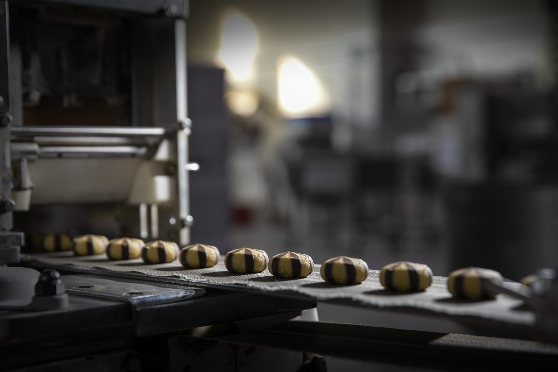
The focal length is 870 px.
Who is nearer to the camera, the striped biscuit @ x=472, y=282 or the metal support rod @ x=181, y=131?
It looks like the striped biscuit is nearer.
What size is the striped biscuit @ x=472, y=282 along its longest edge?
That's around 4.7 cm.
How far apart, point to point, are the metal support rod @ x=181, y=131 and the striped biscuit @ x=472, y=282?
Straight line: 53.8 cm.
